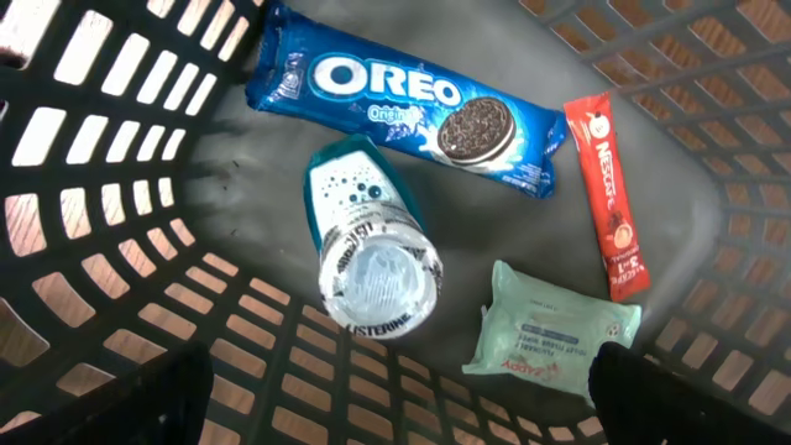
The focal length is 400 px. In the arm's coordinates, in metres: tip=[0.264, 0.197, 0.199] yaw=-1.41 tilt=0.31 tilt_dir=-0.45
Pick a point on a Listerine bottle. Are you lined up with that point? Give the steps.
Listerine bottle: at (370, 267)
Spot straight below the gripper: (388, 346)
Offset right in the picture ≈ -0.005 m
Offset up in the picture ≈ 0.021 m
Picture right, in the arm's axes = (cos(yaw), sin(yaw)) = (cos(-1.41), sin(-1.41)) = (0.160, -0.987)
Picture up, in the arm's axes = (-sin(yaw), cos(yaw)) = (0.987, 0.160)
Move = offset right × picture right + offset up × picture up = -0.005 × (0.160, -0.987) + 0.021 × (0.987, 0.160) = (0.020, 0.008) m
Target = tip + move = (0.264, 0.197) + (0.020, 0.008) = (0.284, 0.205) m
Length of the move = √(0.020² + 0.008²) = 0.022 m
Lined up (within 0.02 m)? 0.022 ≥ 0.02, so no
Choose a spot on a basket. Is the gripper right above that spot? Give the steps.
Basket: at (235, 186)
Spot straight below the gripper: (388, 346)
Offset right in the picture ≈ -0.071 m
Offset up in the picture ≈ 0.023 m
Picture right, in the arm's axes = (cos(yaw), sin(yaw)) = (cos(-1.41), sin(-1.41)) = (0.160, -0.987)
Picture up, in the arm's axes = (-sin(yaw), cos(yaw)) = (0.987, 0.160)
Move = offset right × picture right + offset up × picture up = -0.071 × (0.160, -0.987) + 0.023 × (0.987, 0.160) = (0.011, 0.074) m
Target = tip + move = (0.264, 0.197) + (0.011, 0.074) = (0.275, 0.271) m
Length of the move = √(0.011² + 0.074²) = 0.075 m
Lined up (within 0.02 m)? 0.075 ≥ 0.02, so no
